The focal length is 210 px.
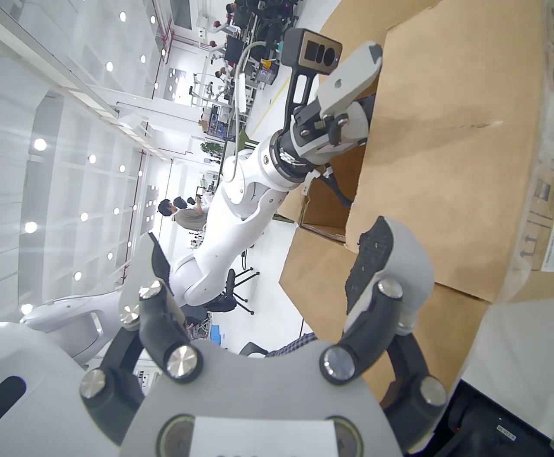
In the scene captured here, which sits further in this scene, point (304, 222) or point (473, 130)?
point (304, 222)

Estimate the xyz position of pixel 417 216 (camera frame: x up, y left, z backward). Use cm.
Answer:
(0.4, -12.8, -17.1)

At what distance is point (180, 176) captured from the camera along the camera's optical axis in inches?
253.53

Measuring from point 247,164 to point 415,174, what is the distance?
0.195m

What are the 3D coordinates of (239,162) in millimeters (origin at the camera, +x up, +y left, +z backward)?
(83, 43, -297)

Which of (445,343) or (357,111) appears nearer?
(445,343)

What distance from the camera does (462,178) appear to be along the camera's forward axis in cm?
14.3

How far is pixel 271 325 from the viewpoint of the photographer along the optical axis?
7.517ft

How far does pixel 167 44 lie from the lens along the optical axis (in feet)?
18.036

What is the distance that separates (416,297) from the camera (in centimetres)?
7.4

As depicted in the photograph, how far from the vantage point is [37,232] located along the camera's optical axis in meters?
3.807

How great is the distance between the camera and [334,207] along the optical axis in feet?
1.368

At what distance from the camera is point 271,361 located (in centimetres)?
6.0

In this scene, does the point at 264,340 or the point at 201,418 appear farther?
the point at 264,340

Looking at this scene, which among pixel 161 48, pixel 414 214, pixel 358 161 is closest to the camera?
pixel 414 214

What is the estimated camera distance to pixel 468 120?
141mm

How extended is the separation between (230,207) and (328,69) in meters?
0.217

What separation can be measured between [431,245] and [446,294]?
0.126 ft

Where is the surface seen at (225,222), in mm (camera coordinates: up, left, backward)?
(-2, 68, -323)

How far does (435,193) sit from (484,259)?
5.9 cm

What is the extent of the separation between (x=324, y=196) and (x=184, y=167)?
679.4 centimetres

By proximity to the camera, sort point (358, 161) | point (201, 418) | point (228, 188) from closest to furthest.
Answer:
point (201, 418) → point (228, 188) → point (358, 161)

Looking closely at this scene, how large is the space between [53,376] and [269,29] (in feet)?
16.640
